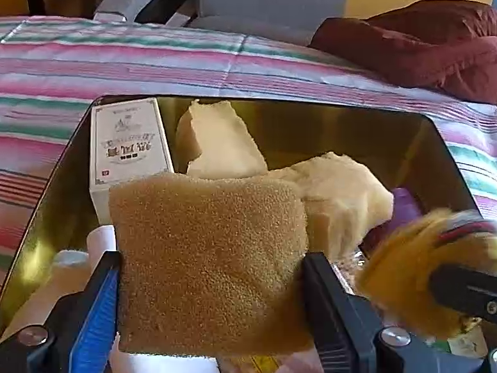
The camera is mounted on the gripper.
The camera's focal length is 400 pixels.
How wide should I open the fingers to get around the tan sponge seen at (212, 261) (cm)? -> 5.2cm.
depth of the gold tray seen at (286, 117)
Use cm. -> 30.1cm.
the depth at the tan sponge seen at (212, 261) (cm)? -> 10.9cm.
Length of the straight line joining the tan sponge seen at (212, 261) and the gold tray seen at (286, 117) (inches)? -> 8.2in.
